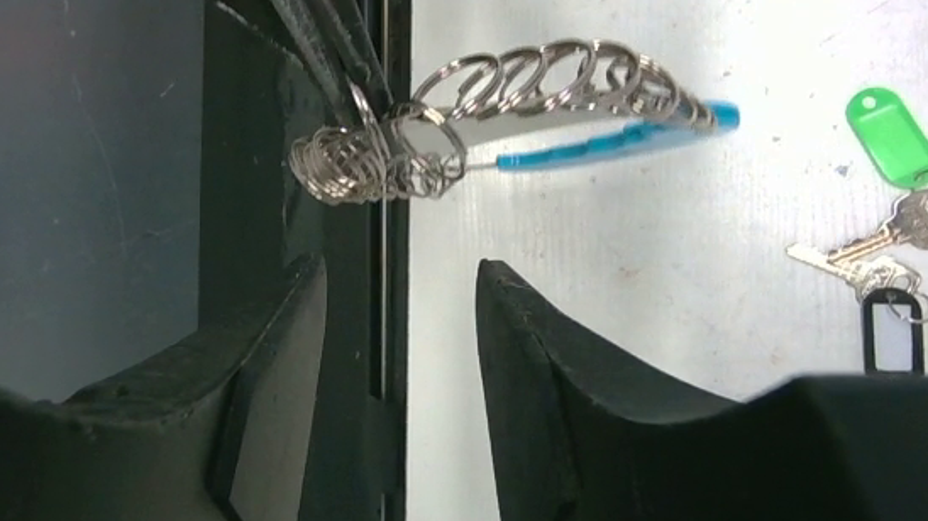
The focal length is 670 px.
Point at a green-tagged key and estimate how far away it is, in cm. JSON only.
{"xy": [884, 126], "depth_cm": 29.9}
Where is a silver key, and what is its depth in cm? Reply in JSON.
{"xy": [911, 225], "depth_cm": 29.4}
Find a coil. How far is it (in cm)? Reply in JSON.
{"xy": [346, 166], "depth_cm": 16.5}
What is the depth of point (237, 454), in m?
0.073
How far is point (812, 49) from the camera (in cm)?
31.5
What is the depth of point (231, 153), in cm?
45.4
